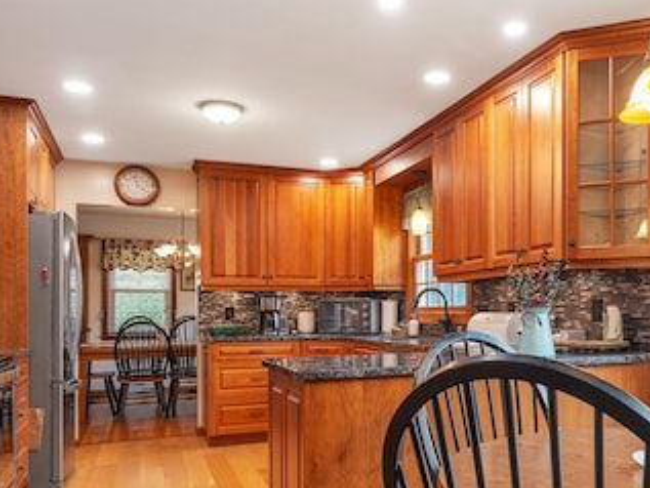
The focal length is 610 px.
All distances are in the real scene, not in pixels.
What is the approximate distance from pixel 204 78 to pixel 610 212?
2328 millimetres

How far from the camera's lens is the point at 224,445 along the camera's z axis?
487 centimetres

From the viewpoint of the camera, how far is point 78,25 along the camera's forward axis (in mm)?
3096

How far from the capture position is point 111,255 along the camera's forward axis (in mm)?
8182

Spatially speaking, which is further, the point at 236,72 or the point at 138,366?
the point at 138,366

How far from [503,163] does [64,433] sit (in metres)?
3.04

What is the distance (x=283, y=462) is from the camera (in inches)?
89.9

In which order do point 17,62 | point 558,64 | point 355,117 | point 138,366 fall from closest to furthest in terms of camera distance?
point 558,64
point 17,62
point 355,117
point 138,366

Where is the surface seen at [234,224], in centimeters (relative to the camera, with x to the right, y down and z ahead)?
(-73, -15, 552)

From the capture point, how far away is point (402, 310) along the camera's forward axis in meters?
5.41

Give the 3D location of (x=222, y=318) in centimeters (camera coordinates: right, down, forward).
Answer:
(-88, 69, 572)

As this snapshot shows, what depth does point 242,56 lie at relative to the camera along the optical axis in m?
3.35

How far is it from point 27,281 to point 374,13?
2581 mm

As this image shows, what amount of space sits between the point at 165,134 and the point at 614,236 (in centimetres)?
332

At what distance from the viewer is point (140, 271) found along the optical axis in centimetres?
830

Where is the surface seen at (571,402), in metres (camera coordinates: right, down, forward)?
(1.05, 0.67, 2.42)

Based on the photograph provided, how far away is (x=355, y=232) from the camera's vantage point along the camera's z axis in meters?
5.65

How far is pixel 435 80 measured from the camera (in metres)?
3.52

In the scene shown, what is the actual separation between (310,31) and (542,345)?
70.7 inches

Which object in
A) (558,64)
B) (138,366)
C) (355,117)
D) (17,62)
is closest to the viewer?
(558,64)

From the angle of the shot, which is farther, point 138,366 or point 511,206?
point 138,366

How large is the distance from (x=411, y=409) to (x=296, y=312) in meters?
5.13
